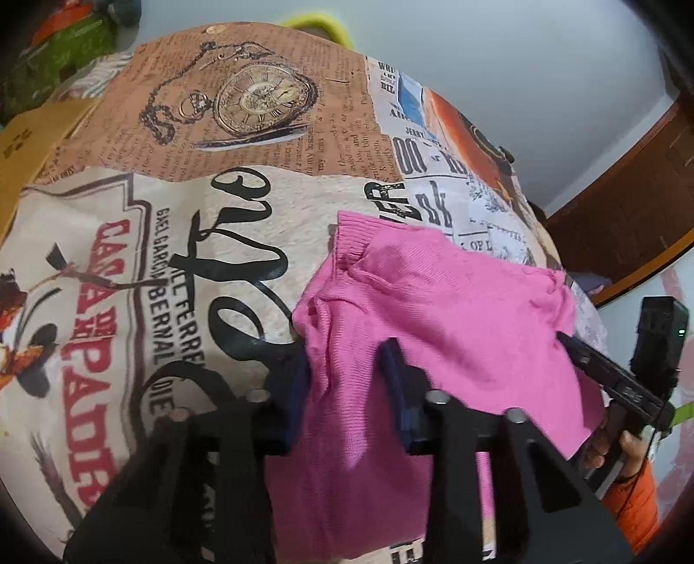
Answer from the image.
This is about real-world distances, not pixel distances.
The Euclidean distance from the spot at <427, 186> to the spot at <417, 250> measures 129 millimeters.
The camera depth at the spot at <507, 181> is 423 millimeters.
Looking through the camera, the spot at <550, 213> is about 1747 millimeters away.
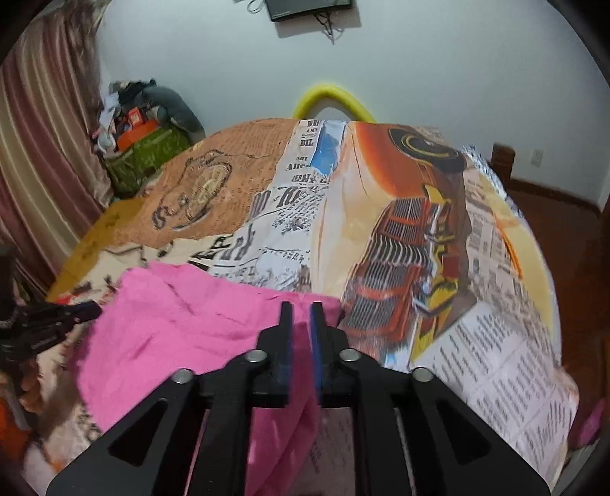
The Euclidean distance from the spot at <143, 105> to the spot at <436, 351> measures 1681 millimeters.
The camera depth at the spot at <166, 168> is 586 millimeters.
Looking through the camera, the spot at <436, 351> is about 118 millimeters away.
